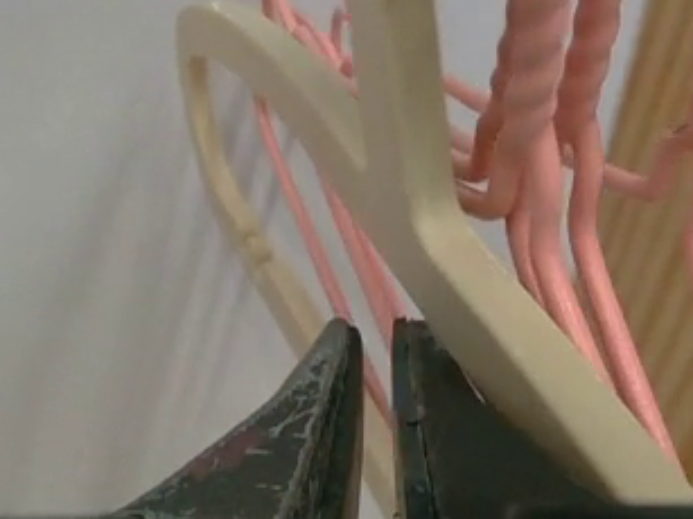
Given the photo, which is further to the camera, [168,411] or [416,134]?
[168,411]

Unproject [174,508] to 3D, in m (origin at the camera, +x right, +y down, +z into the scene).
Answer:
(-0.013, 0.020, 0.080)

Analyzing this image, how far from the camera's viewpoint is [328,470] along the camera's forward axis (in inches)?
4.19

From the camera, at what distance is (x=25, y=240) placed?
0.369 metres

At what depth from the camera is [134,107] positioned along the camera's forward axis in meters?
0.353

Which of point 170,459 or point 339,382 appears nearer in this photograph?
point 339,382

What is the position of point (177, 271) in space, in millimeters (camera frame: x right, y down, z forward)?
(-67, 4, 397)

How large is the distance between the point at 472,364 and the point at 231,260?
11.70 inches

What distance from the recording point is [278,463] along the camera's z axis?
90mm

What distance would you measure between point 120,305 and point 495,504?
335 mm

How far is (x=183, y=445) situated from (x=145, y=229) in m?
0.119

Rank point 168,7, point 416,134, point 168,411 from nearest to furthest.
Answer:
1. point 416,134
2. point 168,7
3. point 168,411

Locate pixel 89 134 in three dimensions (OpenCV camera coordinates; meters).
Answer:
(-0.091, -0.045, 0.353)

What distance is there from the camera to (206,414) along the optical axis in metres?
0.446

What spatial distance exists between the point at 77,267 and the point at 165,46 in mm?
95

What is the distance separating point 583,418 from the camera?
0.097 metres

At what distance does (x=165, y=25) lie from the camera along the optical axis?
1.114ft

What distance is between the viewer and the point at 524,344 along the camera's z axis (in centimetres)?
10.5

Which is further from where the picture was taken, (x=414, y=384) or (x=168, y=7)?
(x=168, y=7)

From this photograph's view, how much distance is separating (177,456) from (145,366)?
2.26 inches

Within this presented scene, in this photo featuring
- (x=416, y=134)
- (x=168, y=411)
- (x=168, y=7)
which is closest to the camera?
(x=416, y=134)

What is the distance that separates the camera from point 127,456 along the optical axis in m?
0.445
